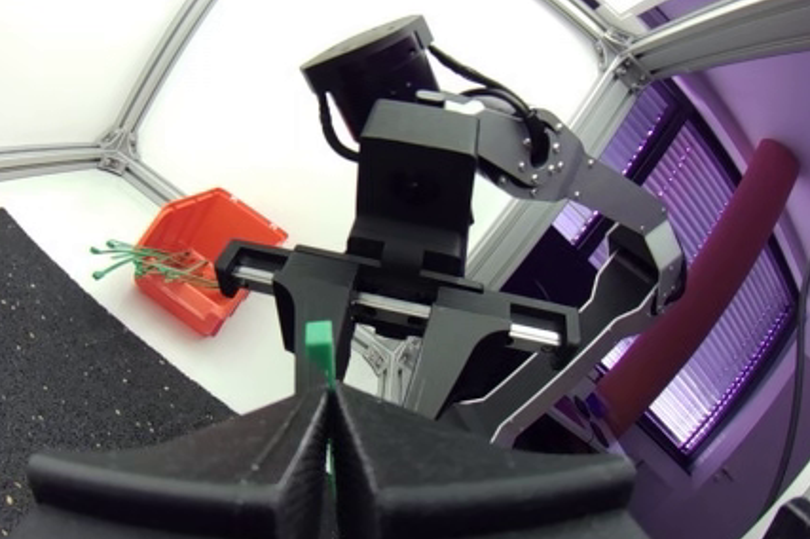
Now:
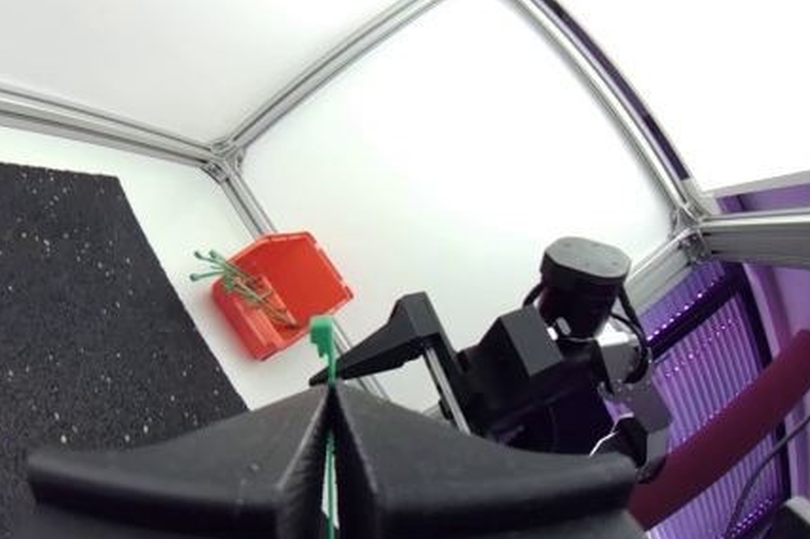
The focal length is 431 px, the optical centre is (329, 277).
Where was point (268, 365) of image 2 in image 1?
[218, 338]
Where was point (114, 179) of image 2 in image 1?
[0, 210]
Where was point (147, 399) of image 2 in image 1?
[88, 423]
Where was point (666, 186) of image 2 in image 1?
[580, 20]
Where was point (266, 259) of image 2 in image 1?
[183, 229]
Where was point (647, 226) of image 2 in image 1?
[577, 65]
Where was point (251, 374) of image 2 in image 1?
[201, 355]
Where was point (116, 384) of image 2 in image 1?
[50, 420]
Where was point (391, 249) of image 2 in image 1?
[314, 175]
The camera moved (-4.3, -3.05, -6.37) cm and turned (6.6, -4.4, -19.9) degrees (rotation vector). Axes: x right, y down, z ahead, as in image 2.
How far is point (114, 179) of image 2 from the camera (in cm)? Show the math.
Match in image 1: (0, 210)
Lens distortion: too large to triangulate
Depth ≈ 54.6 cm
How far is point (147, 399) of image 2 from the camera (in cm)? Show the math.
Match in image 1: (88, 423)
Lens distortion: too large to triangulate
Depth ≈ 38.4 cm
